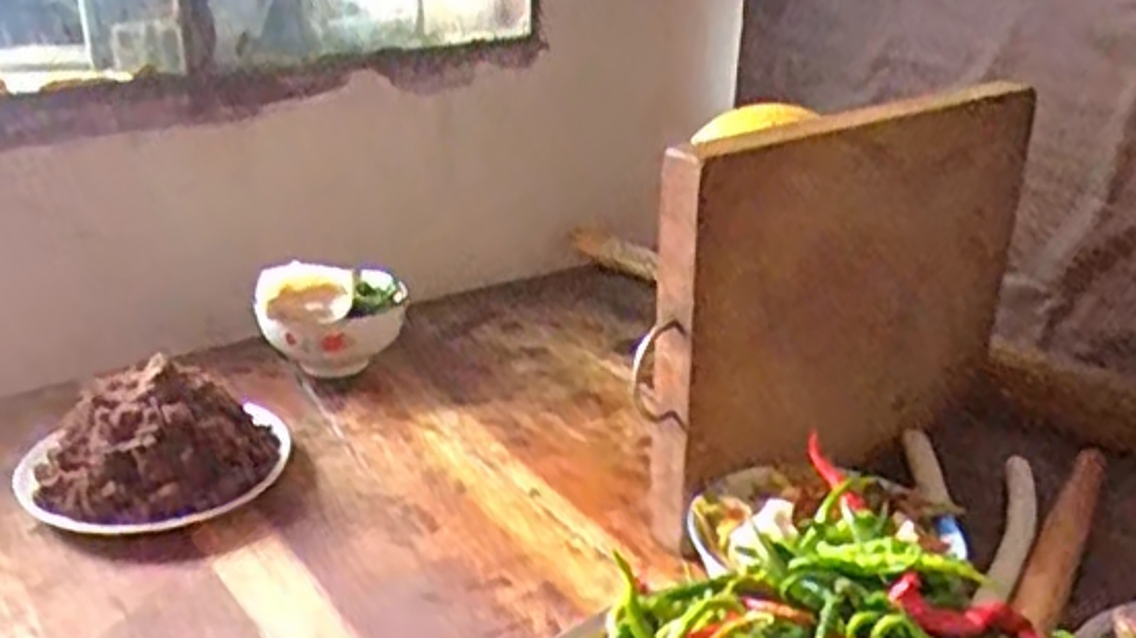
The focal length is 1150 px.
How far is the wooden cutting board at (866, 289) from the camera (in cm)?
88.4
